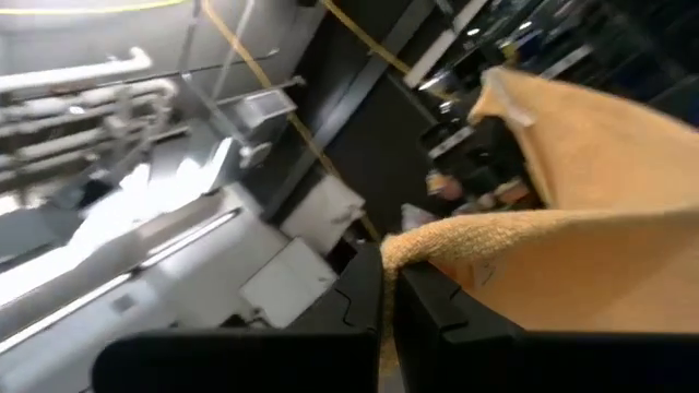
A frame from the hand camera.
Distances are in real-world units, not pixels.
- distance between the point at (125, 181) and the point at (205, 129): 0.8 m
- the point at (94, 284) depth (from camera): 3.6 m
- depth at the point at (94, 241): 3.3 m
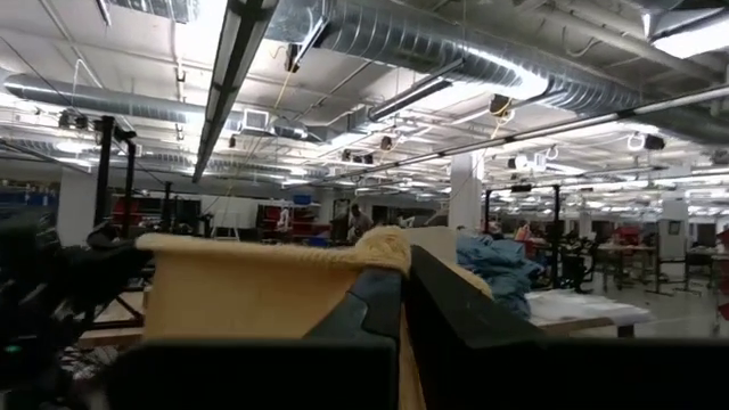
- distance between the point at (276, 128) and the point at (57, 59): 2.5 m
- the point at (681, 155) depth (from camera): 4.5 m
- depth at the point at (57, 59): 3.8 m
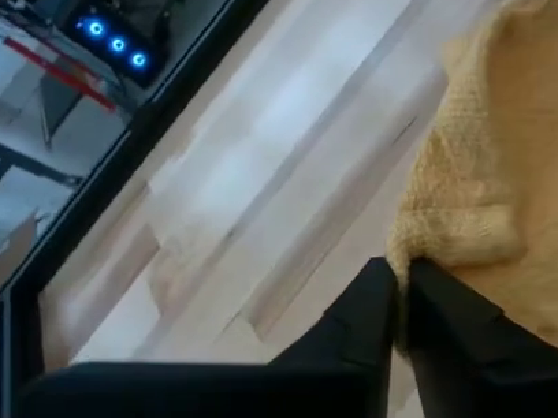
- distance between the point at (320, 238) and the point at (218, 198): 0.1 m
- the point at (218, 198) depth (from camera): 0.3 m
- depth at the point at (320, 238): 0.2 m
